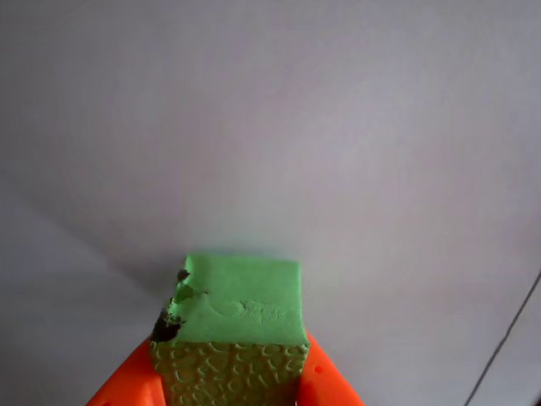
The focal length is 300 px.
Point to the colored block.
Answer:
(241, 306)

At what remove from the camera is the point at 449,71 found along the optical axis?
0.07 metres

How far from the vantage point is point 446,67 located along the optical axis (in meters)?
0.07

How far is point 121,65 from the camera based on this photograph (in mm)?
66

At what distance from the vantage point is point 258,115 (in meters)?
0.07

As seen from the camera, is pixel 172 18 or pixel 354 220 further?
pixel 354 220

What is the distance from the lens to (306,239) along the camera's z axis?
8.6cm

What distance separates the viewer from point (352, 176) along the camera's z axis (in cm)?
7.8

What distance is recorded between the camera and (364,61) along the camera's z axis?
6.7cm

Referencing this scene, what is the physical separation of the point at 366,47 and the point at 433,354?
0.11m

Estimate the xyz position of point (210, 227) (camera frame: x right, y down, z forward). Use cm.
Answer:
(-1.7, 0.7, 8.2)

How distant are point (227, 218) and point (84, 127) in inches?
1.59

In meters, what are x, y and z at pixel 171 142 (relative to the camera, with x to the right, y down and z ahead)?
(-0.024, -0.015, 0.073)

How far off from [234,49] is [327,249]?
0.06 metres

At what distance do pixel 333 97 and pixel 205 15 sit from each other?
32mm

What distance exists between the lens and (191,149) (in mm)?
73
